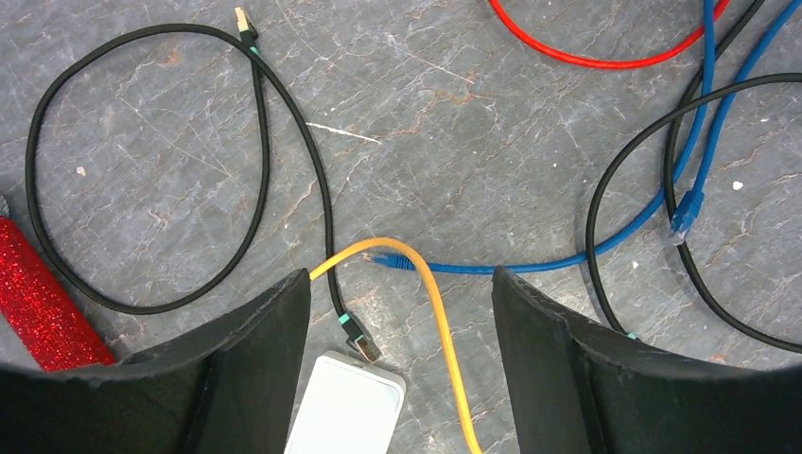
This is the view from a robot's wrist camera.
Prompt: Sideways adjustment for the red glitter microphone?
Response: It's 0.260 m left.

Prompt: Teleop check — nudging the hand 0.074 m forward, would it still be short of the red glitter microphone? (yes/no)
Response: no

